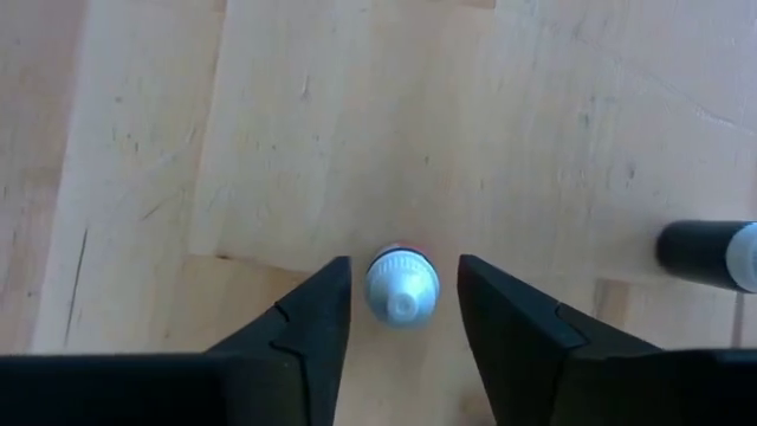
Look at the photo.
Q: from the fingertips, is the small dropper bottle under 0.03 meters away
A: yes
